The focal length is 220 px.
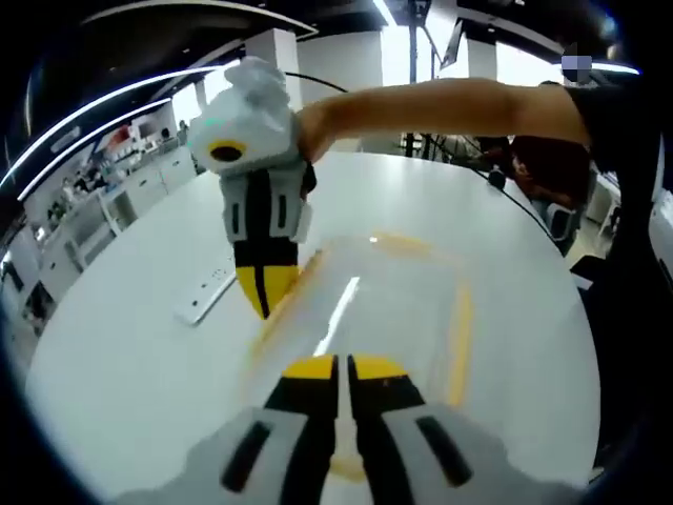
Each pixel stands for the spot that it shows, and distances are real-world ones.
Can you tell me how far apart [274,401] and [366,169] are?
0.615 meters

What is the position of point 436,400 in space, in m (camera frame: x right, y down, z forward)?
(0.089, 0.138, 0.157)

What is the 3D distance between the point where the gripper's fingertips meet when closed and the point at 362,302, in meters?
0.135

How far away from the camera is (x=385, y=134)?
0.699 feet

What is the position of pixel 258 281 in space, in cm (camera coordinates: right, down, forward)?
(-6.6, 2.4, 16.8)

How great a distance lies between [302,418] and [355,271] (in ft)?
0.809

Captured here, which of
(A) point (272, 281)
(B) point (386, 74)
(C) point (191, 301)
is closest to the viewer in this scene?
(A) point (272, 281)

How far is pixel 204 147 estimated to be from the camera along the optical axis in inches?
4.40

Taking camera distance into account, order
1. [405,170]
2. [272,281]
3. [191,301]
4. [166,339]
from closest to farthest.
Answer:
[272,281] → [166,339] → [191,301] → [405,170]

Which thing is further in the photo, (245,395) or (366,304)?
(366,304)

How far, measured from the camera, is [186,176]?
1761 millimetres

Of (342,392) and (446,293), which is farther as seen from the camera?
(446,293)

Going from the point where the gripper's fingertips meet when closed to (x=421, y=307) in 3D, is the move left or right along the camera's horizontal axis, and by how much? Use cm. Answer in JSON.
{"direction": "right", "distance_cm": 9.8}

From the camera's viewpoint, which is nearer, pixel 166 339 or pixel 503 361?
pixel 503 361

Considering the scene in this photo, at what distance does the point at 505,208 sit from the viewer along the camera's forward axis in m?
0.417

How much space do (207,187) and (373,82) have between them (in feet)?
14.671

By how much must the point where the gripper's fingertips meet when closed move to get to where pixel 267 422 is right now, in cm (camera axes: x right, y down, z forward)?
(-1.9, 0.0, -7.6)

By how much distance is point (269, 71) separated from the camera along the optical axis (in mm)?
106

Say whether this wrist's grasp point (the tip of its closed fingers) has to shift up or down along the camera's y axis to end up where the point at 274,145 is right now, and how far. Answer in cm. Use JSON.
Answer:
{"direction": "up", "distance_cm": 12.0}

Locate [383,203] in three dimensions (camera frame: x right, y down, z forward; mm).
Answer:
(87, -97, 438)

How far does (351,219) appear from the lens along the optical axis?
0.396 m

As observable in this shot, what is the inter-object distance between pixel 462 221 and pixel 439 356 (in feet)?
0.921

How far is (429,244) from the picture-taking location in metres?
0.330

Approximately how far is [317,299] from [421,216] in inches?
10.06

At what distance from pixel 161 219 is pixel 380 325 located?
2.104ft

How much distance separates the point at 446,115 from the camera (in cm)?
17.9

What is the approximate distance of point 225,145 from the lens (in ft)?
0.374
